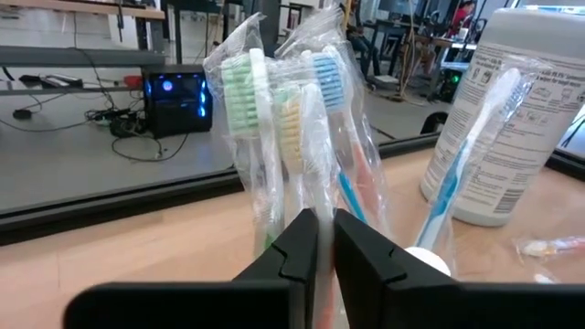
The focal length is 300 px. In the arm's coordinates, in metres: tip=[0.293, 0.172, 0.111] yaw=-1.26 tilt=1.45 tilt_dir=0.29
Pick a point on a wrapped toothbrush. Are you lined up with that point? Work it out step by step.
Wrapped toothbrush: at (306, 137)
Spot straight below the gripper: (322, 219)
Offset right in the picture: about -0.011 m
Offset up in the picture: about 0.013 m
Picture right, in the arm's axes = (cos(yaw), sin(yaw)) = (cos(-1.26), sin(-1.26)) = (0.306, -0.952)
Picture up, in the arm's axes = (-sin(yaw), cos(yaw)) = (0.952, 0.306)
Move = offset right * picture right + offset up * picture up = -0.011 * (0.306, -0.952) + 0.013 * (0.952, 0.306) = (0.009, 0.014) m
New position = tip + move = (0.293, 0.172) + (0.009, 0.014) = (0.302, 0.186) m
Distance to move = sqrt(0.009^2 + 0.014^2) = 0.017 m
Lined up (within 0.02 m)? 0.017 < 0.02, so yes
